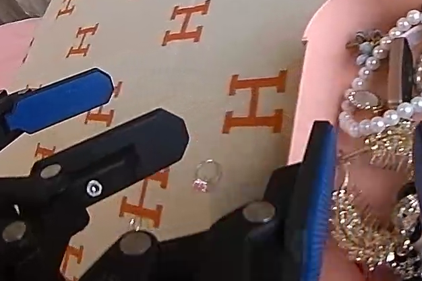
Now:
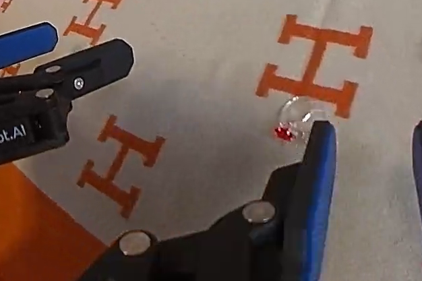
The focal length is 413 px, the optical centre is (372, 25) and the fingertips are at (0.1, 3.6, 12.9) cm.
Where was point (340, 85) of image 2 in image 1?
[155, 207]
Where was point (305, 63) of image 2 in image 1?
[139, 194]
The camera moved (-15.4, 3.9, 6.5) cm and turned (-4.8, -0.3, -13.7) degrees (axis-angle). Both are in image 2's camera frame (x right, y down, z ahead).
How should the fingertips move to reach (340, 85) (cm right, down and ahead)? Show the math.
In image 1: (155, 207)
Lens distortion: too large to triangulate
Depth by eye: about 17.5 cm
Right of the camera = (x - centre x) * depth / focal length = (340 - 372) * 17.5 / 413 = -1.4 cm
Down from the camera = (y - centre y) * depth / focal length = (85 - 25) * 17.5 / 413 = 2.5 cm
From the fingertips = (right, down, depth) - fingertips = (-1.4, 2.5, 17.5) - (0.1, 3.6, 12.9) = (-1.5, -1.1, 4.6) cm
If I closed now, would that point be between the fingertips? no
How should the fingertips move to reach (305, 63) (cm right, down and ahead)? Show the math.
In image 1: (139, 194)
Lens distortion: too large to triangulate
Depth by eye: about 18.4 cm
Right of the camera = (x - centre x) * depth / focal length = (305 - 372) * 18.4 / 413 = -3.0 cm
Down from the camera = (y - centre y) * depth / focal length = (63 - 25) * 18.4 / 413 = 1.7 cm
From the fingertips = (right, down, depth) - fingertips = (-3.0, 1.7, 18.4) - (0.1, 3.6, 12.9) = (-3.1, -1.9, 5.5) cm
If I closed now, would that point be between the fingertips? no
